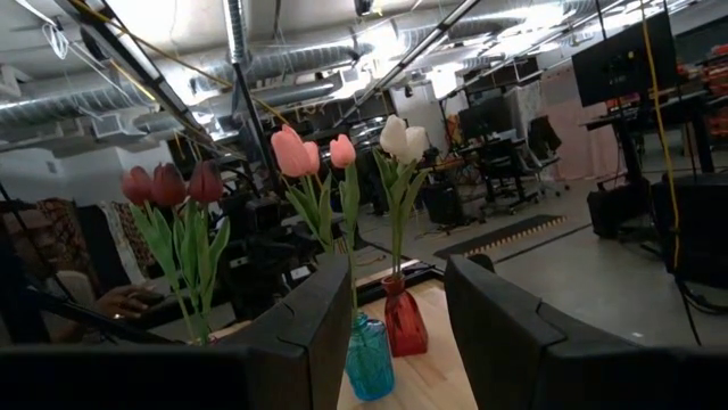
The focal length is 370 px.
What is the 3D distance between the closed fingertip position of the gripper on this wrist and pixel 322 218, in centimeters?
28.3

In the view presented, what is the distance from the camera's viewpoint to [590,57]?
8.469ft

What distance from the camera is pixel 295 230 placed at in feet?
1.98

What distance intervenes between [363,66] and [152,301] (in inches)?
197.33

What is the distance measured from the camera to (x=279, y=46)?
4.49 m

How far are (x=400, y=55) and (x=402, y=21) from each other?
1.522 feet

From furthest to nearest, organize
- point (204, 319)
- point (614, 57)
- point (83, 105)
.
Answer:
1. point (83, 105)
2. point (614, 57)
3. point (204, 319)

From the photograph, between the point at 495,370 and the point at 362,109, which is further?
the point at 362,109

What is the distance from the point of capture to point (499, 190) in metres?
4.99

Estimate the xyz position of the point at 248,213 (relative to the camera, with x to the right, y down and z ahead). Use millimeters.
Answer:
(-199, 11, 616)

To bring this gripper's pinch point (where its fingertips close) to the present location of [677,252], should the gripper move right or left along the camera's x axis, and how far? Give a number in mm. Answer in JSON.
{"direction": "right", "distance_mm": 1633}

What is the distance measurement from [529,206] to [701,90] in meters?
2.41

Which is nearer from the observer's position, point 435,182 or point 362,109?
point 435,182

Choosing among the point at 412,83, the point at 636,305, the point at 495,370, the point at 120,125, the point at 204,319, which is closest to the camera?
the point at 495,370

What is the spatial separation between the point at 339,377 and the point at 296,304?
2.4 cm

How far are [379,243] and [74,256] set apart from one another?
335.2 cm

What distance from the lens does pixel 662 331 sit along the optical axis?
1660 mm

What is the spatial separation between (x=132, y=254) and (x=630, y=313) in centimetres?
539.4

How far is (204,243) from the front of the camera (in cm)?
38.8

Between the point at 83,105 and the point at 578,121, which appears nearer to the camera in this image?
the point at 83,105

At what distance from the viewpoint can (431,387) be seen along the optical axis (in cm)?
43.8

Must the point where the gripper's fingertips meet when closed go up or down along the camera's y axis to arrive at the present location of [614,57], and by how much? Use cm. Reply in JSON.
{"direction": "up", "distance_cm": 100.1}

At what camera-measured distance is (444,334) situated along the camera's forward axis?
1.818 feet

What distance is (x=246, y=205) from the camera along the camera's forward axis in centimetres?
63.2

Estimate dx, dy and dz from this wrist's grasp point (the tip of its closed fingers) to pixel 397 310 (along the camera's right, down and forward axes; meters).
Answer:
(0.032, 0.128, 0.413)

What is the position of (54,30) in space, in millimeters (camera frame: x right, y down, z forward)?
(-2623, -1476, 3052)

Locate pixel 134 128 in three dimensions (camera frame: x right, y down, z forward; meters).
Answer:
(-3.014, -1.019, 4.732)
